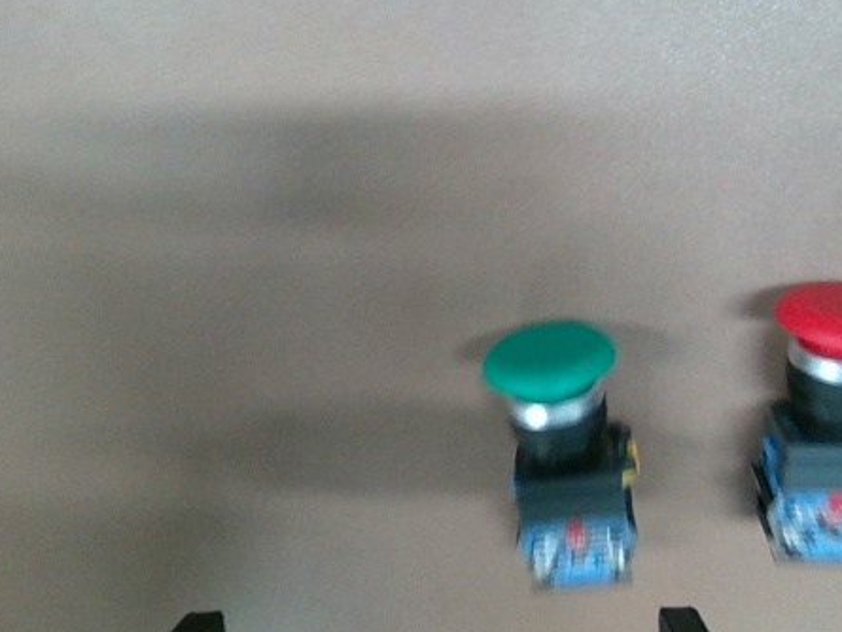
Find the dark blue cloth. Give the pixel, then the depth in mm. No dark blue cloth in view, so I can't say.
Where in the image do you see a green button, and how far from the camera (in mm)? (557,366), 197 millimetres
